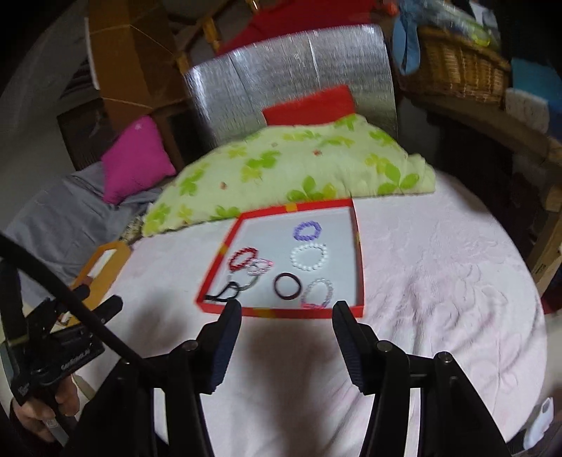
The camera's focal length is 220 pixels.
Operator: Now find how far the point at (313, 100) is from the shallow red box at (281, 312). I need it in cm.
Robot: 89.7
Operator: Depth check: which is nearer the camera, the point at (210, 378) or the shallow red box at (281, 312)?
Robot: point at (210, 378)
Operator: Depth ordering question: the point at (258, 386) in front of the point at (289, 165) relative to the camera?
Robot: Yes.
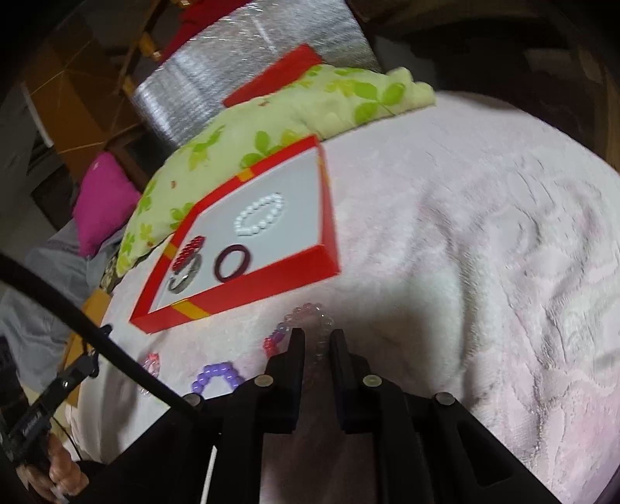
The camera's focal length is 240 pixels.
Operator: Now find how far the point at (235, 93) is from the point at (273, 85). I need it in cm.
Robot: 17.6
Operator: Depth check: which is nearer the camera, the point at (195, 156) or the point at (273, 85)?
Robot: point at (195, 156)
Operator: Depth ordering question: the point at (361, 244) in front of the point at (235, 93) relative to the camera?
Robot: Yes.
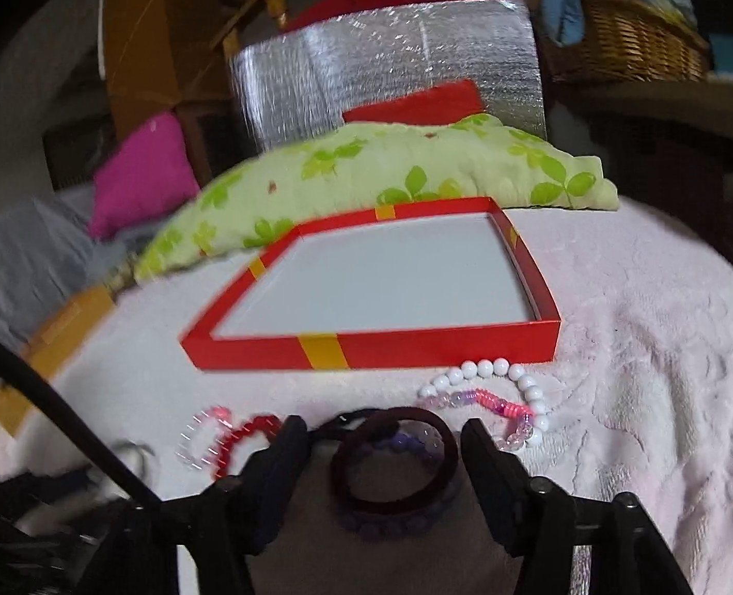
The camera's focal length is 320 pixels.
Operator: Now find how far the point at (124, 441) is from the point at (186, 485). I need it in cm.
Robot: 9.7
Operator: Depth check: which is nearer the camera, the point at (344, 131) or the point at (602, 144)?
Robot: point at (344, 131)
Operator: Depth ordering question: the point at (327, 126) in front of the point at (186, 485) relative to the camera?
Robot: No.
